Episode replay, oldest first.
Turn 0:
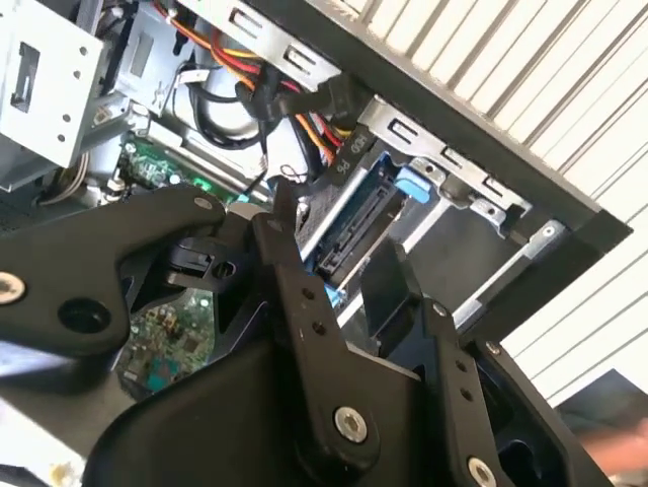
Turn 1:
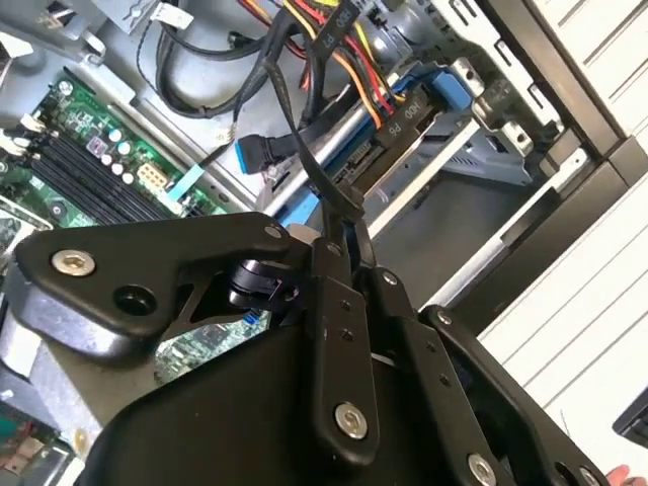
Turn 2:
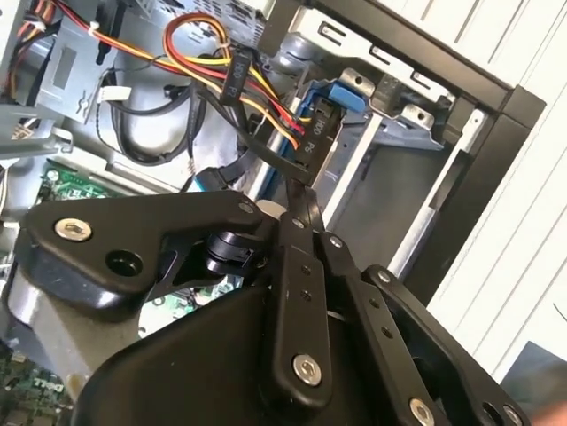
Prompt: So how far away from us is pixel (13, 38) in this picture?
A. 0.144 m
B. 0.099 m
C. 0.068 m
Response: A.

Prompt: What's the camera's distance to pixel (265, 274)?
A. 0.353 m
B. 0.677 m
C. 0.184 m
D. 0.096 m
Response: D.

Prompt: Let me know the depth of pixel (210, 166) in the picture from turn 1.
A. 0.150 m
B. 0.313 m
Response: B.

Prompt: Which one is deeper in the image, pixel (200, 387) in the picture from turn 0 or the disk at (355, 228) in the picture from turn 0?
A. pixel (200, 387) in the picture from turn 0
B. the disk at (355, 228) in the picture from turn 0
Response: B.

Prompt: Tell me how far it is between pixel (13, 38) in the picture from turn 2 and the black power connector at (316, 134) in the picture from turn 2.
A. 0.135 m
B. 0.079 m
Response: A.

